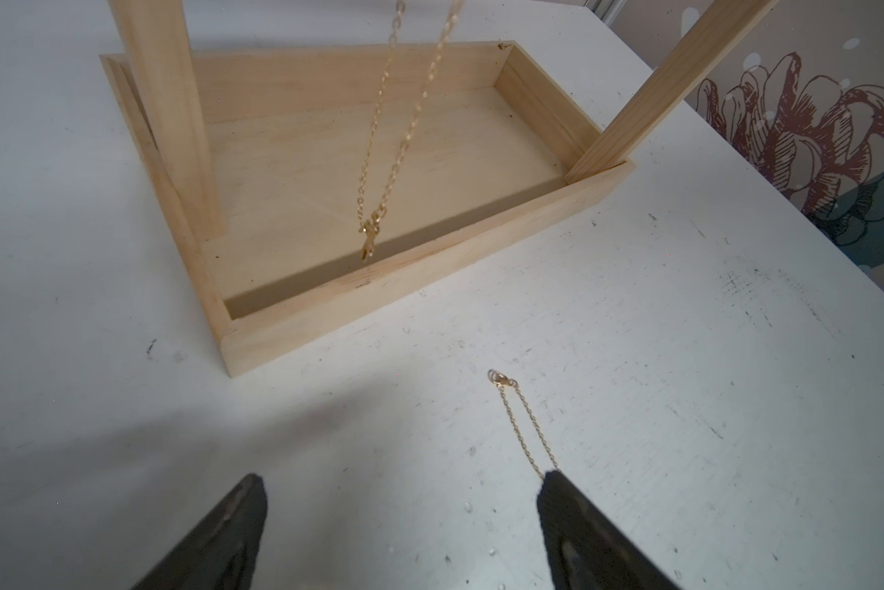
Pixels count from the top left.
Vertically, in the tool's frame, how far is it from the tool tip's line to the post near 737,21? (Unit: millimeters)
up: 128
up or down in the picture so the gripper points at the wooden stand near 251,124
up
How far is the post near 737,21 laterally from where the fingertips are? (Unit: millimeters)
right: 178
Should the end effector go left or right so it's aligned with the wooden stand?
left
